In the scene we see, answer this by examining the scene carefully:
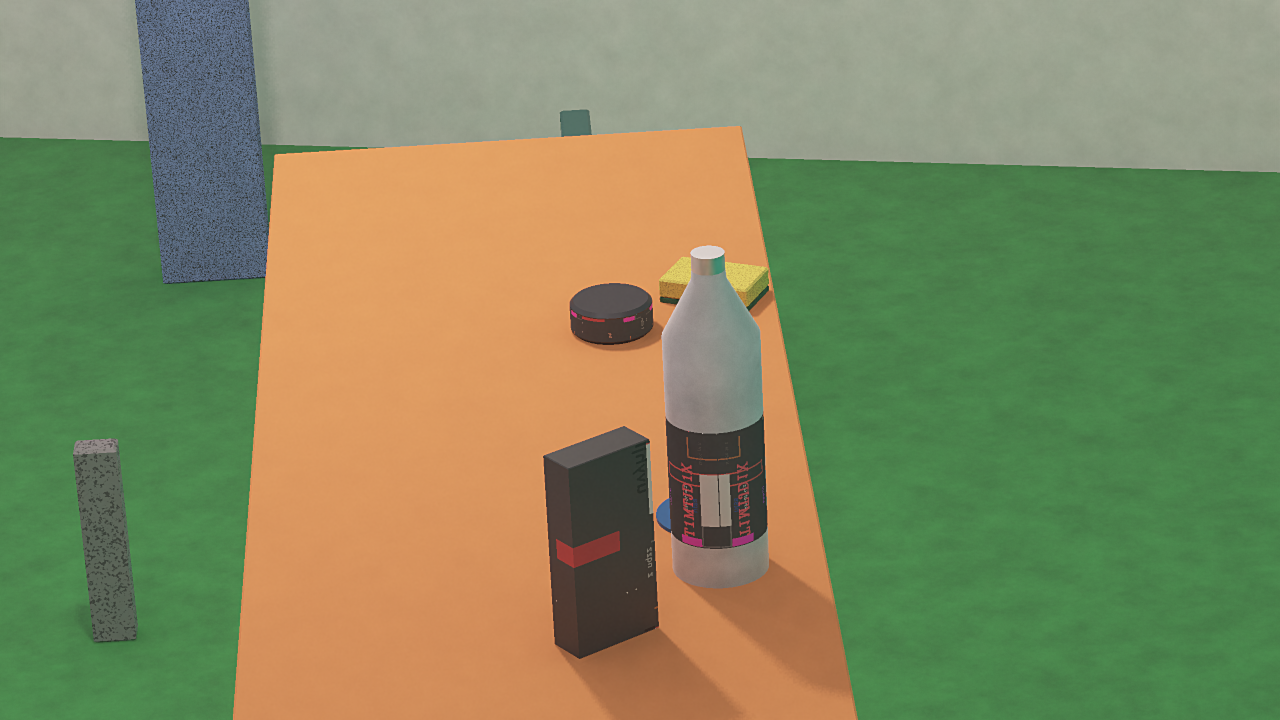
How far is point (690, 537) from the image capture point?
12.649ft

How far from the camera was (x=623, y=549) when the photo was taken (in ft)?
12.30

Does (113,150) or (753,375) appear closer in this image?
(753,375)

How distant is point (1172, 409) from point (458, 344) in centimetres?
217.5

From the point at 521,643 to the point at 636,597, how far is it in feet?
0.36

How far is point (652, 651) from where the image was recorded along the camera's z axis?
376.5 centimetres

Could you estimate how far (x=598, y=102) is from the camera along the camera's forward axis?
7.31m

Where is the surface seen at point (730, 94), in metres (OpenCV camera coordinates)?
(0.153, -0.449, 7.258)

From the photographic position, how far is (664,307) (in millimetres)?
4441

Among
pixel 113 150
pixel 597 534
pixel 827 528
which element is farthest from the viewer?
pixel 113 150

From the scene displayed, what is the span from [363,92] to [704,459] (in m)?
3.65

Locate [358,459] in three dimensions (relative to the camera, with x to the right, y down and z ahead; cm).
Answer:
(-27.2, 9.6, 414.5)

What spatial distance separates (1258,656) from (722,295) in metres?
2.04

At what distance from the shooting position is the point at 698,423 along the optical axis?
380.1cm

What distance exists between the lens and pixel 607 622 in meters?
3.76

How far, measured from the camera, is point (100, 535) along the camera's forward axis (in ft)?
18.84
